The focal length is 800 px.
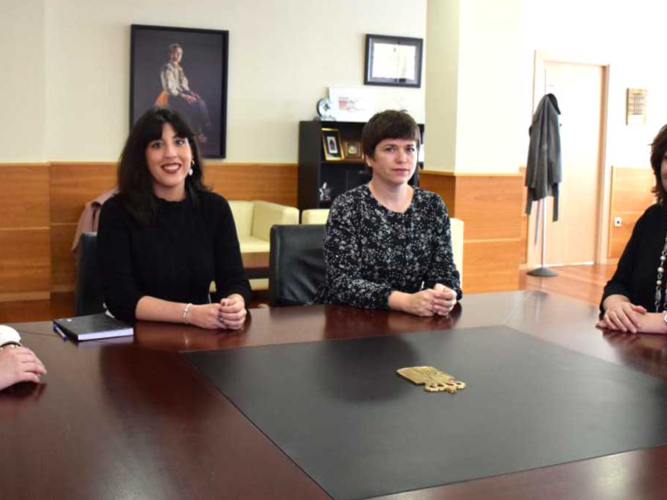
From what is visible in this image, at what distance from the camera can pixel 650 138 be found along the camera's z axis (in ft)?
26.0

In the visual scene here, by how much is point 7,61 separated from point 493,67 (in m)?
3.34

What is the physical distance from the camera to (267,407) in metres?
1.44

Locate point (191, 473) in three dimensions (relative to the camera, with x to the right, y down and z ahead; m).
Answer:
(-0.21, 0.33, 1.16)

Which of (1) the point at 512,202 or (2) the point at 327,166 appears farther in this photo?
(2) the point at 327,166

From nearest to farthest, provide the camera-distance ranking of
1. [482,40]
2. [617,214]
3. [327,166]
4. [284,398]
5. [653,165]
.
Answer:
[284,398]
[653,165]
[482,40]
[327,166]
[617,214]

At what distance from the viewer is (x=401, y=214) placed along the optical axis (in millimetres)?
2517

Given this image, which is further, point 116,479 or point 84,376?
point 84,376

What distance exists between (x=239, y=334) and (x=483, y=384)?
0.66m

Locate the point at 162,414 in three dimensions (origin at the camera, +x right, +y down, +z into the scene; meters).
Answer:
(-0.30, 0.29, 1.40)

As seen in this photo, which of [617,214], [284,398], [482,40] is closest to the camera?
[284,398]

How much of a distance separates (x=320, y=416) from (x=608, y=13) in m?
7.17

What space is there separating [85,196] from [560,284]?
392 cm

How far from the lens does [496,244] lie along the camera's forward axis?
5.40 meters

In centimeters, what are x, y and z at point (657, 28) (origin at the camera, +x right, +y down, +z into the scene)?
(315, -216, 784)

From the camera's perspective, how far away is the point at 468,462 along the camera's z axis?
1.22 m

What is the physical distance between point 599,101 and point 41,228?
17.2 ft

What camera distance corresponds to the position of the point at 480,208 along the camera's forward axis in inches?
209

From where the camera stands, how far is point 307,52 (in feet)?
21.7

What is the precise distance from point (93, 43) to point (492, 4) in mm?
2947

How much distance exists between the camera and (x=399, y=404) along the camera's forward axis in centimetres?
147

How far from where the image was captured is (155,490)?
1.10m

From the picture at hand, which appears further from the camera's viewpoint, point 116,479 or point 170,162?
point 170,162
